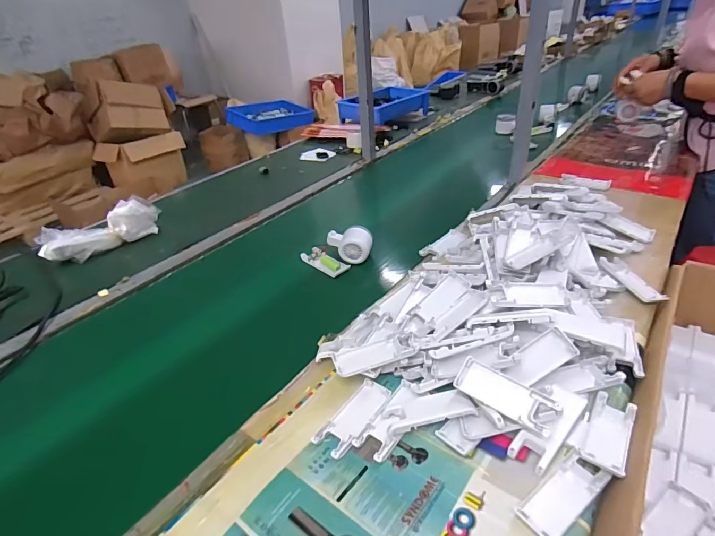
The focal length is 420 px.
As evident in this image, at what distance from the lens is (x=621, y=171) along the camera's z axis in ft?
3.487

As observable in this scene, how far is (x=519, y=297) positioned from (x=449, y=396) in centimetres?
16.1

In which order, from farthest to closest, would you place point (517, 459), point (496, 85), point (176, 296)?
point (496, 85) > point (176, 296) > point (517, 459)

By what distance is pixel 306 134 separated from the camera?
1500mm

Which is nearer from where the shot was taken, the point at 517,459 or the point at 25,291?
the point at 517,459

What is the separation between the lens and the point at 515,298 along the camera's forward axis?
54.4cm

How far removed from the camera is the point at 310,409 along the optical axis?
1.670ft

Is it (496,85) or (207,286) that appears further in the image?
(496,85)

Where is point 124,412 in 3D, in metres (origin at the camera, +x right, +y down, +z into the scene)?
(-0.300, 0.186, 0.543)

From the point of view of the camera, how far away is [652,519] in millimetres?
441

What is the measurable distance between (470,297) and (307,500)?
319 mm

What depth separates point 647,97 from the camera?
104.8cm

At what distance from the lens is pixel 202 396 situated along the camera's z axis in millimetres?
624

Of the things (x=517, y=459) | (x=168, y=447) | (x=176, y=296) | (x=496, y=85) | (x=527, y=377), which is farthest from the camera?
(x=496, y=85)

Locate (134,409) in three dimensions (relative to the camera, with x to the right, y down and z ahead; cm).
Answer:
(-29.1, 18.5, 55.2)

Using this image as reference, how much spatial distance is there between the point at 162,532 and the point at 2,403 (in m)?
0.382

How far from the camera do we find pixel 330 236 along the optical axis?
0.807 metres

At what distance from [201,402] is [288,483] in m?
0.249

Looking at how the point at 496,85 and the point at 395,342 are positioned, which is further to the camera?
the point at 496,85

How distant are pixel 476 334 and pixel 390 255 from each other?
2.843 ft

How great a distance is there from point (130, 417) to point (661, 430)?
2.208ft

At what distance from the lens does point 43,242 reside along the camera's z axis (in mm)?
851

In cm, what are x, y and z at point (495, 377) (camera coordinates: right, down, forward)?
(15.4, 12.2, 47.2)
